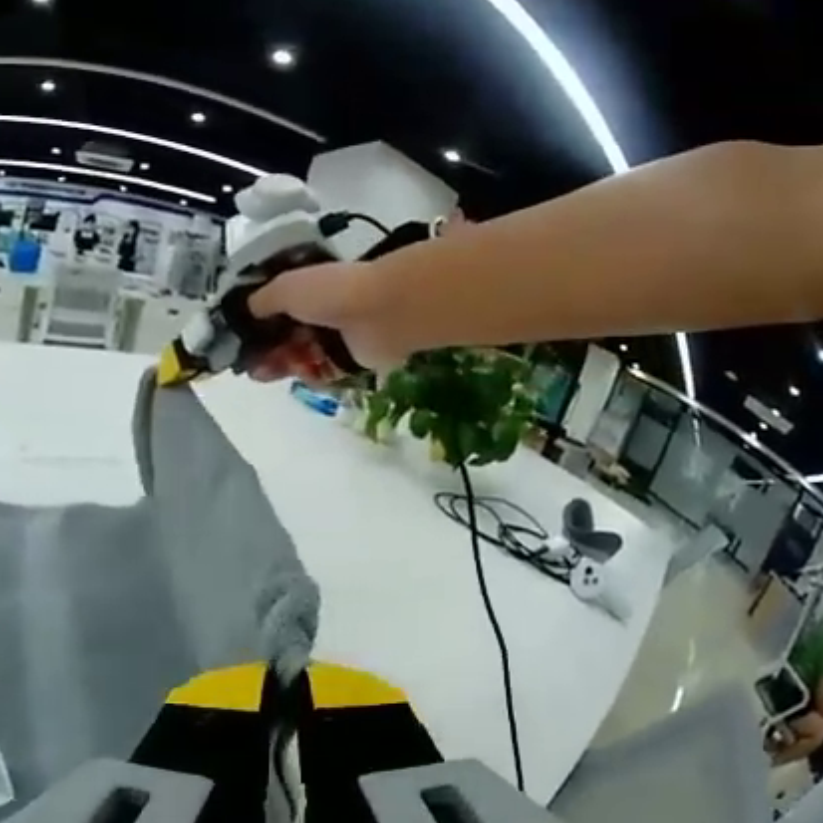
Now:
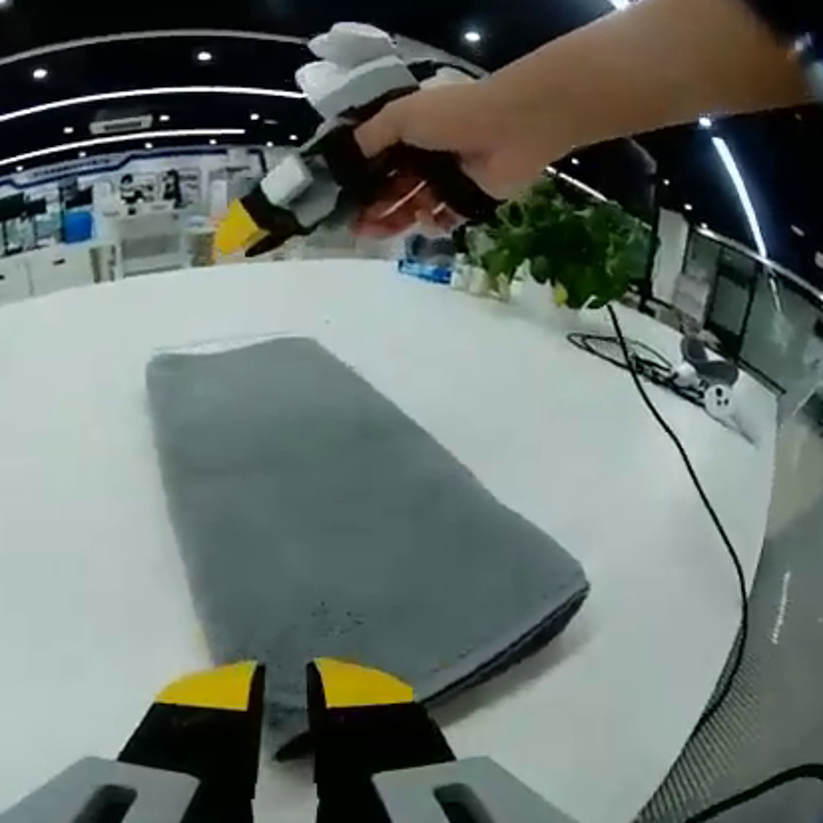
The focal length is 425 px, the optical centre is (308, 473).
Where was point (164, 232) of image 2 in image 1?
[100, 288]
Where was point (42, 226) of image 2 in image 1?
[2, 239]
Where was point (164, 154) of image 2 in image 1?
[134, 202]
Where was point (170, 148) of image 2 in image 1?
[141, 197]
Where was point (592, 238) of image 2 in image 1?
[484, 397]
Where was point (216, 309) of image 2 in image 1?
[81, 415]
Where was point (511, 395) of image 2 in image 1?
[323, 579]
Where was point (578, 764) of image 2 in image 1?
out of view
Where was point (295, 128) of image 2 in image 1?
hidden
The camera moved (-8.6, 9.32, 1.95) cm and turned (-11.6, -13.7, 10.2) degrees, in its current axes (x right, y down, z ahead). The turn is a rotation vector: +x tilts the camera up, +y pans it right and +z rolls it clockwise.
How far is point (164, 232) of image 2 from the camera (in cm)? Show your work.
Match in image 1: (100, 288)
Lens distortion: too large to triangulate
Depth by eye ≈ 222.4 cm
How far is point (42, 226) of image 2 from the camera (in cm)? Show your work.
Match in image 1: (2, 239)
Lens distortion: too large to triangulate
Depth by eye ≈ 386.0 cm
